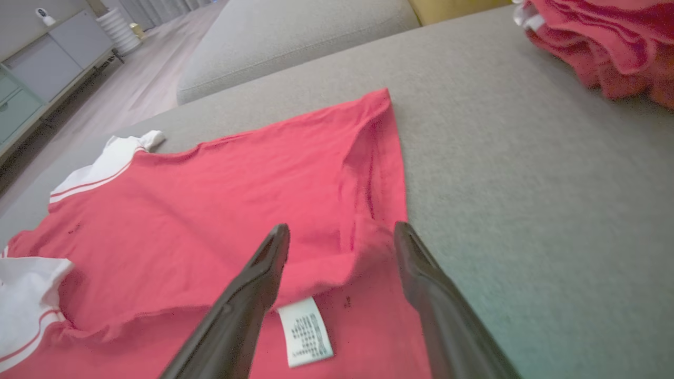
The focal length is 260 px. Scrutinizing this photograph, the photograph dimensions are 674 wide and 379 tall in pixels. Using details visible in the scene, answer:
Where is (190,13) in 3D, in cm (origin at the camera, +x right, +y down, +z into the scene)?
(-169.7, -228.3, 291.2)

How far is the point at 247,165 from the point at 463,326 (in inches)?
8.49

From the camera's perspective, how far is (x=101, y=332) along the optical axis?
17.3 centimetres

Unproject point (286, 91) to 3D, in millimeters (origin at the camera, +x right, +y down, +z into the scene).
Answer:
(-61, -142, 308)

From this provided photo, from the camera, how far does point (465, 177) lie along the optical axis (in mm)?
172

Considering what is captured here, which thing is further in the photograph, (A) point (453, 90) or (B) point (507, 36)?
(B) point (507, 36)

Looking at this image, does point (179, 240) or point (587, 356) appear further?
point (179, 240)

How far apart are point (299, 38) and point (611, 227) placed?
0.553m

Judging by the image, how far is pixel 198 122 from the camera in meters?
0.329

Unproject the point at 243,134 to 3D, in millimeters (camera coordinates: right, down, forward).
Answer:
(-94, -75, 256)

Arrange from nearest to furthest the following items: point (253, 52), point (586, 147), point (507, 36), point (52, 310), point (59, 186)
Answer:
point (586, 147), point (52, 310), point (507, 36), point (59, 186), point (253, 52)

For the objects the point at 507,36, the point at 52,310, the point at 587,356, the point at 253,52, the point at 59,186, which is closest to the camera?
the point at 587,356

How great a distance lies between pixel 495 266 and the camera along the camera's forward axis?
14.0 cm

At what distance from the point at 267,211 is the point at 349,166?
2.82 inches

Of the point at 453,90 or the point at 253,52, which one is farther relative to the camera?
the point at 253,52

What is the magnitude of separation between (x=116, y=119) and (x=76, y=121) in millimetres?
608

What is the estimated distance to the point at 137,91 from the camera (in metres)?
1.753

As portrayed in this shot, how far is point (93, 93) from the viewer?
2.113 m

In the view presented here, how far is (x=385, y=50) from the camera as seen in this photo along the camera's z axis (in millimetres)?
305

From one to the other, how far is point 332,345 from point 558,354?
0.356ft

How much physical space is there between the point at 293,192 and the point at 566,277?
17.3 cm

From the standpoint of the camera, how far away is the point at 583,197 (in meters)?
0.145

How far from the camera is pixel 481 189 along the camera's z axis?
164 mm
